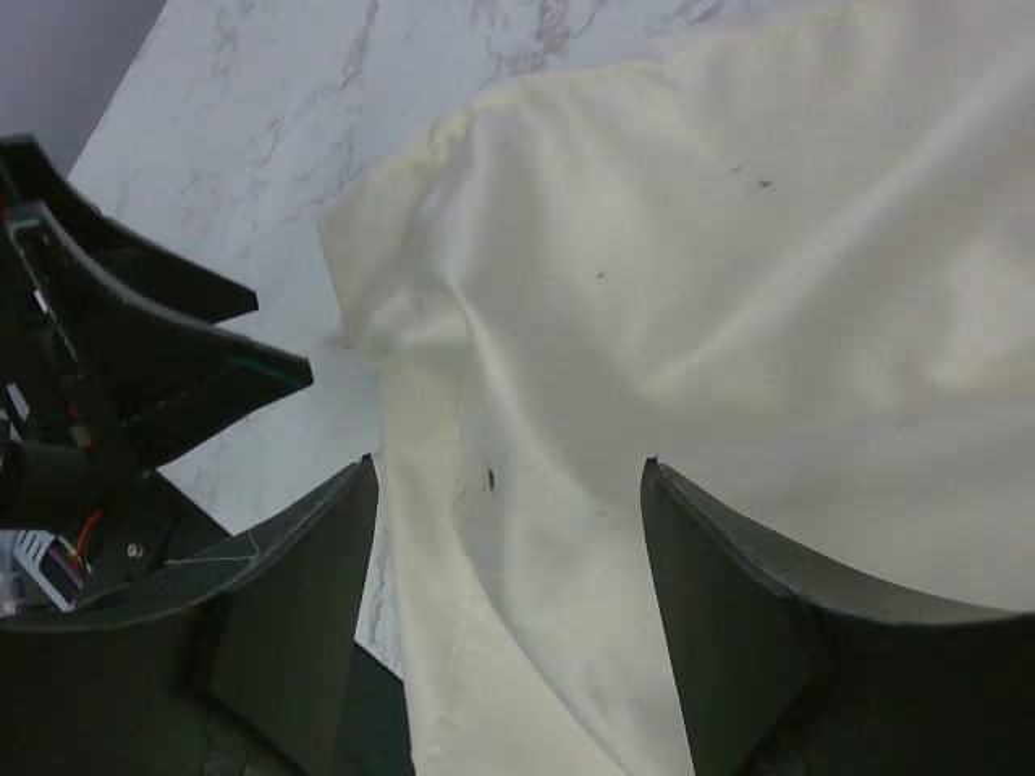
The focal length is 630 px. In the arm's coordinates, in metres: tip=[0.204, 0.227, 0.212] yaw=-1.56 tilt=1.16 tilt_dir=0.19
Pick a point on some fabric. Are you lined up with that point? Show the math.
Fabric: pixel (738, 259)
Where the gripper would land if lowered vertically: (599, 505)
Offset right in the picture ~ 0.056 m
Offset up in the picture ~ 0.094 m
Picture right, in the arm's axes = (cos(yaw), sin(yaw)) = (cos(-1.56), sin(-1.56)) = (0.011, -1.000)
Picture up, in the arm's axes = (-sin(yaw), cos(yaw)) = (1.000, 0.011)
Move = offset right * picture right + offset up * picture up = 0.056 * (0.011, -1.000) + 0.094 * (1.000, 0.011) = (0.095, -0.055) m
Goal = tip + move = (0.204, 0.227) + (0.095, -0.055) = (0.299, 0.172) m
Distance to move = sqrt(0.095**2 + (-0.055)**2) = 0.110 m
Lined up (within 0.02 m)? 0.110 >= 0.02, so no
